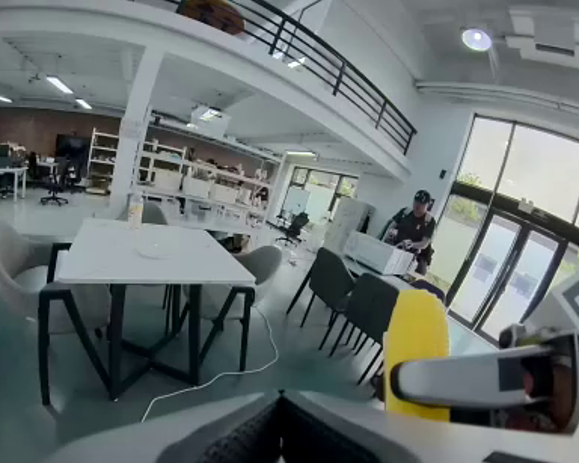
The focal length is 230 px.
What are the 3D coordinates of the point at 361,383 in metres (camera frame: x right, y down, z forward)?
(0.565, 1.127, 1.439)

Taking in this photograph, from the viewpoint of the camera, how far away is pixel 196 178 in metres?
2.911

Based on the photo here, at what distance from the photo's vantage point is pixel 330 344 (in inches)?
73.80

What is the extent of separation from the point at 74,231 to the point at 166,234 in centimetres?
330.8

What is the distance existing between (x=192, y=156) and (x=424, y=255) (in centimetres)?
428.5

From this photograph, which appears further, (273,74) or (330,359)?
(273,74)

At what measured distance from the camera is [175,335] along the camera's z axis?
1.324 metres

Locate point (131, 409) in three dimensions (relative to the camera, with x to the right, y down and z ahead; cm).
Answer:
(-76.3, 82.2, 73.2)

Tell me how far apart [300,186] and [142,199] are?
5944mm

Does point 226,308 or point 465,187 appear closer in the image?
point 226,308

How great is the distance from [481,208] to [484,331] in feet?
8.225

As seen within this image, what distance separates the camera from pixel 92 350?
66.1 cm

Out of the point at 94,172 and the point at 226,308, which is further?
the point at 94,172

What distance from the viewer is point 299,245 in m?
6.275

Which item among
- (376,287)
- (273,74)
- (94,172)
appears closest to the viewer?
(376,287)

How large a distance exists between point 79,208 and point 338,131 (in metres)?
5.435

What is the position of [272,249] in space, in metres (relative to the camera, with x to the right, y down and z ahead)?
(-0.107, 0.111, 1.408)

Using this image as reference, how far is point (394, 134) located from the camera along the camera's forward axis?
194.34 inches

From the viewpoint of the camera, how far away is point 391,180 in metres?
5.522

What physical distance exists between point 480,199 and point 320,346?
4.818 m

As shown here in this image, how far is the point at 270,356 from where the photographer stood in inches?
58.30

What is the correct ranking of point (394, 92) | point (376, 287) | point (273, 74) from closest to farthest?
1. point (376, 287)
2. point (273, 74)
3. point (394, 92)

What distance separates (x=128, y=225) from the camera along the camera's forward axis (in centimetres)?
99.3
